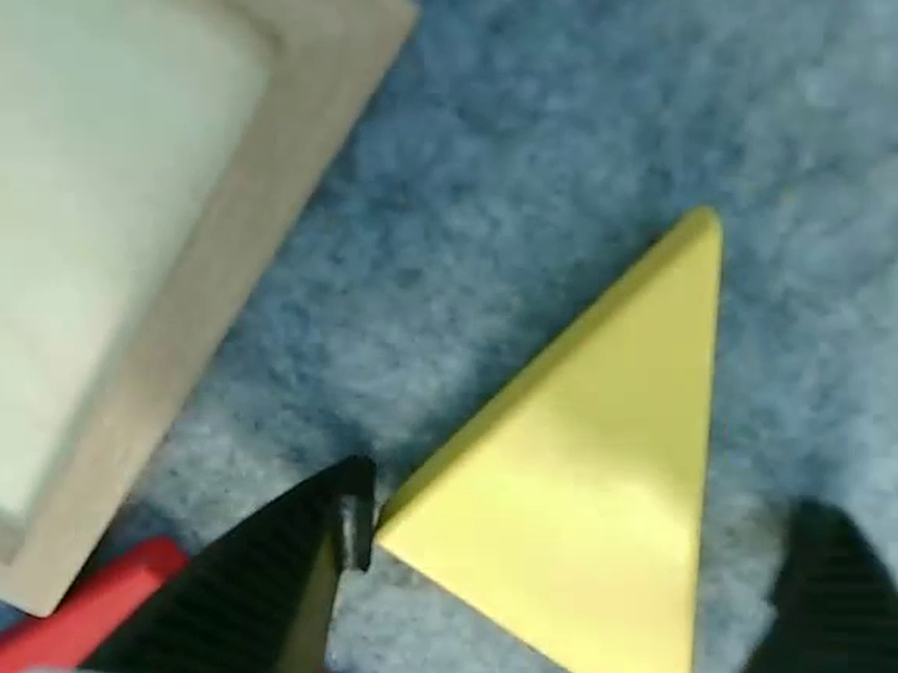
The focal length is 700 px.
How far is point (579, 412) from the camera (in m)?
0.090
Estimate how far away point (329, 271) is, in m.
0.097
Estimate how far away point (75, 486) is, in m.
0.110
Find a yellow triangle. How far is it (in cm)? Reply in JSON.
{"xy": [552, 514], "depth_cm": 9.9}
